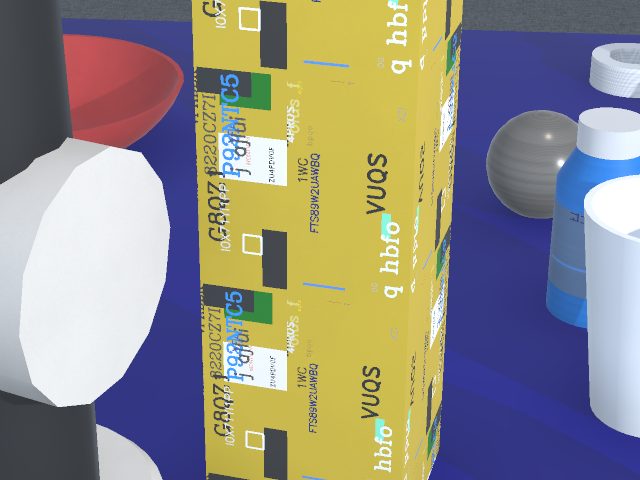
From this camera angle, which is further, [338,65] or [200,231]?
[200,231]

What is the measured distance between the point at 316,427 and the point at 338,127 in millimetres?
112

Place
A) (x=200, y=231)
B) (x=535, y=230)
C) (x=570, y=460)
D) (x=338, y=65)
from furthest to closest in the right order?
(x=535, y=230)
(x=570, y=460)
(x=200, y=231)
(x=338, y=65)

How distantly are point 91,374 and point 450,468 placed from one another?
18.1 cm

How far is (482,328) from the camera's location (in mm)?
676

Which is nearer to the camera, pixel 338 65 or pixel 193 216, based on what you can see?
pixel 338 65

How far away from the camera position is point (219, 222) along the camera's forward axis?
1.593 ft

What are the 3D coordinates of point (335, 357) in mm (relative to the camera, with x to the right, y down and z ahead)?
(5, 39, 496)

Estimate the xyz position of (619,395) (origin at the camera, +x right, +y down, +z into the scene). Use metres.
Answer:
(0.120, 0.062, 0.592)

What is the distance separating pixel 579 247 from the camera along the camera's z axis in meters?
0.662

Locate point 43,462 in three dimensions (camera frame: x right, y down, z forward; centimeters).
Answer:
(-8.7, 7.0, 46.7)

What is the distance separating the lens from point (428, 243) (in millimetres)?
501

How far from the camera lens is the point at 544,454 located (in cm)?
58.6

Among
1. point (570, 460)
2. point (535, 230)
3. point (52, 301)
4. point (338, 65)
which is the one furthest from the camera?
point (535, 230)

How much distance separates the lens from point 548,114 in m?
0.761

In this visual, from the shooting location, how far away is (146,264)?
1.533 ft

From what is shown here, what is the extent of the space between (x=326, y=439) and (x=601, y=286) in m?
0.135

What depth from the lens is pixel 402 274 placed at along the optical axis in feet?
1.559

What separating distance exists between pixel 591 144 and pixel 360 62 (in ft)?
0.745

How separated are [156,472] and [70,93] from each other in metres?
0.440

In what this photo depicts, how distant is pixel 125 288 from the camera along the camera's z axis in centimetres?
45.8

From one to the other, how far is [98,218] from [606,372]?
0.246 m
